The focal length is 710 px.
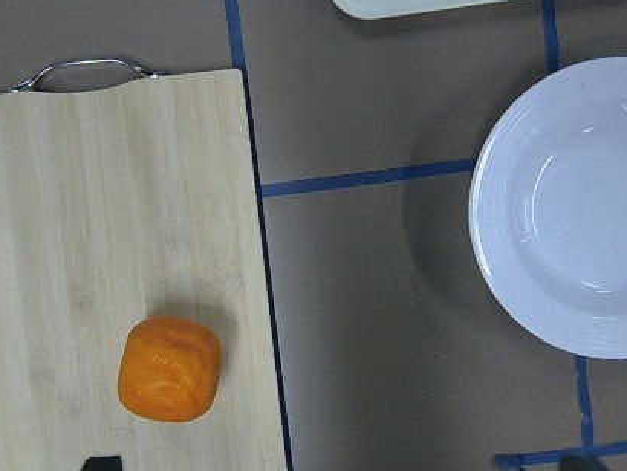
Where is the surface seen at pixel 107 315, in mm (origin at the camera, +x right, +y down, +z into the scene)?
(-158, 62, 541)

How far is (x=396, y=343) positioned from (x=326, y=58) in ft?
0.748

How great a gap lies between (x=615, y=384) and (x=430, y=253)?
18.1cm

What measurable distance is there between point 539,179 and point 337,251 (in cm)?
16.3

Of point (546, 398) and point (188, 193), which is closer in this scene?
point (188, 193)

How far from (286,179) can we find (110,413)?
0.745 ft

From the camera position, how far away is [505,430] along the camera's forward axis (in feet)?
1.881

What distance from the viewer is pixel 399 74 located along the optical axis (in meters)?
0.546

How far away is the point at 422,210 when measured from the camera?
0.556 meters

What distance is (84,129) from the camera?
0.531 metres

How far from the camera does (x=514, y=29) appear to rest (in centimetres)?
54.8

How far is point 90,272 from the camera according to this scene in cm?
53.8

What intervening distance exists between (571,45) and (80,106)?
379mm

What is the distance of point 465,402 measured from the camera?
1.869 feet

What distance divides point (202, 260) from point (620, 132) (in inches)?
13.07

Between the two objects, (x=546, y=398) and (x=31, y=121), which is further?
(x=546, y=398)

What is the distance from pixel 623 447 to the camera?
580mm

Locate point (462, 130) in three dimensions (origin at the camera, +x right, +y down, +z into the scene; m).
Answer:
(0.115, -0.081, 0.553)

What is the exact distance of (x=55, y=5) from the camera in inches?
20.79

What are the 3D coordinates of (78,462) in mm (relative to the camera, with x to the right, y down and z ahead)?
(-183, 177, 548)
